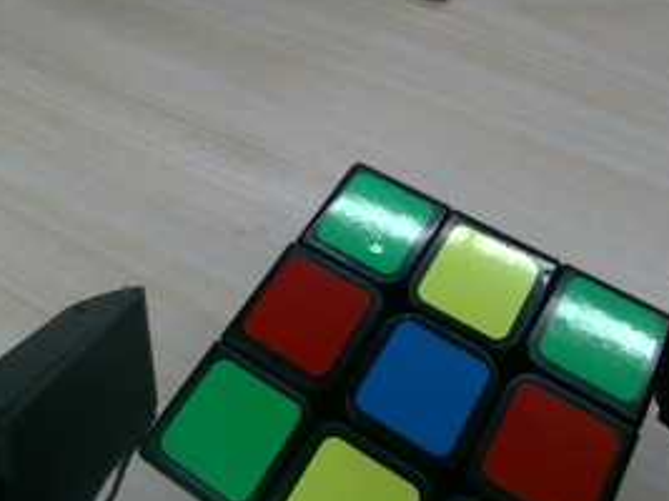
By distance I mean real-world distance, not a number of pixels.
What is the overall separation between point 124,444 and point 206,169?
100mm

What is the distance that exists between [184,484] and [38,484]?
0.053 ft

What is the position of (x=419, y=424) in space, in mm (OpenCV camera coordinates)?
(12, 24, 73)

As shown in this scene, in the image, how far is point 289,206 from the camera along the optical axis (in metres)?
0.16

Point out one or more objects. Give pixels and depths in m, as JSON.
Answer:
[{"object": "puzzle cube", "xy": [414, 384], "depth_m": 0.076}, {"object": "table", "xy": [13, 131], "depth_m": 0.176}]

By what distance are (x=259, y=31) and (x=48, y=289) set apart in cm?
10.8

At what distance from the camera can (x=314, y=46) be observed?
185mm

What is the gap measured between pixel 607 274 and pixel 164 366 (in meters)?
0.12

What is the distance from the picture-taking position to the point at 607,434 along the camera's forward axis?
0.07 meters

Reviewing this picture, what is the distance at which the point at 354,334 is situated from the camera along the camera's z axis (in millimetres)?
80

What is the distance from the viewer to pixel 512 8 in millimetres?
189

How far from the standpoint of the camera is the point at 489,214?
5.96 inches

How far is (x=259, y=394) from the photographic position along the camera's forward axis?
0.257ft

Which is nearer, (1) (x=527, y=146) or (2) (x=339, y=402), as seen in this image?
(2) (x=339, y=402)

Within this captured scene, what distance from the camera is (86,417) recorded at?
0.07m

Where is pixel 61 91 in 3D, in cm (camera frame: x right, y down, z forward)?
(-8.9, -5.2, 18.2)

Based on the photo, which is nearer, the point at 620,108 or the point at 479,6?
the point at 620,108

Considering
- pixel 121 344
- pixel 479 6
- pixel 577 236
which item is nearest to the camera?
pixel 121 344
